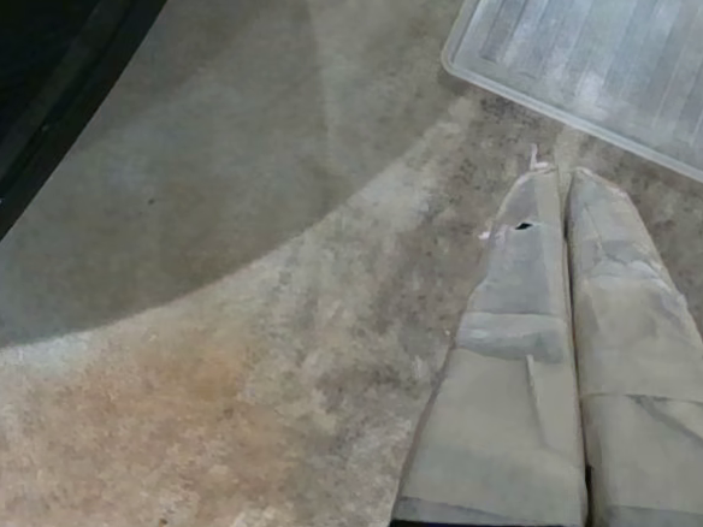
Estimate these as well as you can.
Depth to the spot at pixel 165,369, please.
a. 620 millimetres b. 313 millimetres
a

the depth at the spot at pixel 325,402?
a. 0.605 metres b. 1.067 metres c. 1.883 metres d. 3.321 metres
a

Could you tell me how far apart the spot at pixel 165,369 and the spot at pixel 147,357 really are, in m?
0.016 metres

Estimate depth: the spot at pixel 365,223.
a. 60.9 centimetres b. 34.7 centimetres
a

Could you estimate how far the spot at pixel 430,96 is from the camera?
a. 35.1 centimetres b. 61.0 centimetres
b

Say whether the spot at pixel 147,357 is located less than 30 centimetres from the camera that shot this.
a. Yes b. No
b

